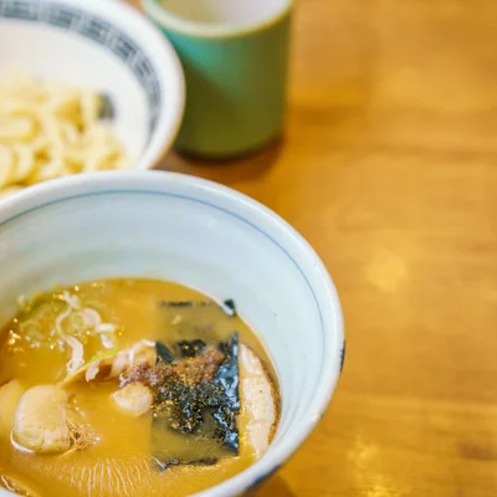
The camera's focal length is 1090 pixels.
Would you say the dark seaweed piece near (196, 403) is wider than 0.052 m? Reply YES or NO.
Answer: NO
